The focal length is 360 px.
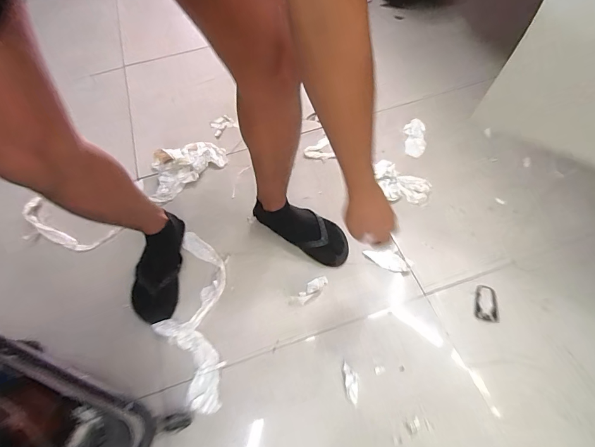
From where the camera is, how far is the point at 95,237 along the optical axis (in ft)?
3.584

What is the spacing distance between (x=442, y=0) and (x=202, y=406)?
1.727 meters

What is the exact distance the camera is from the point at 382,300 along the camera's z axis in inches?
31.98

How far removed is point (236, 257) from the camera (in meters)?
0.893

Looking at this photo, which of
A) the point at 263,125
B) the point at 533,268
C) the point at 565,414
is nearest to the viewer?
the point at 263,125

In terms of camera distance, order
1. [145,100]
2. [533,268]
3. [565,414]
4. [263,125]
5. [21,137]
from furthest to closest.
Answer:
[145,100], [533,268], [565,414], [263,125], [21,137]

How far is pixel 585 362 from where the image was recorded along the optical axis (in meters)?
0.729

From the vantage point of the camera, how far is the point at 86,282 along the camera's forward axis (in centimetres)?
100.2

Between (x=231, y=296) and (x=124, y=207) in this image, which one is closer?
(x=124, y=207)

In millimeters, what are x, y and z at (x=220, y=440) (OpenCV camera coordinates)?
(-149, 421, 696)

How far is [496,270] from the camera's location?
854 millimetres

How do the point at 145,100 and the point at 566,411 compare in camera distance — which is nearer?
the point at 566,411

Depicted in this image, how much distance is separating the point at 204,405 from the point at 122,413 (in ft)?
0.547

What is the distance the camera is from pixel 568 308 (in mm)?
796

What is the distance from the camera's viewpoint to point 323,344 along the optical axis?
0.772 metres

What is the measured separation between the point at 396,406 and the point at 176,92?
1205 mm

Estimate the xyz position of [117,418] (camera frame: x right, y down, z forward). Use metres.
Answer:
(-0.288, 0.312, 0.573)

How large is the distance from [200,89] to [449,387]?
1214 millimetres

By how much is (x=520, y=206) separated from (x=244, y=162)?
0.766m

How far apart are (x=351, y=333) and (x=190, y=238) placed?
475mm

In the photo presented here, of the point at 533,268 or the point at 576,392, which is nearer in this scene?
the point at 576,392

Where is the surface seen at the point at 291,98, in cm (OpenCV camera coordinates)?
(-0.9, -19.8, 56.8)

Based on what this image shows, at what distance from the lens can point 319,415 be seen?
2.315ft
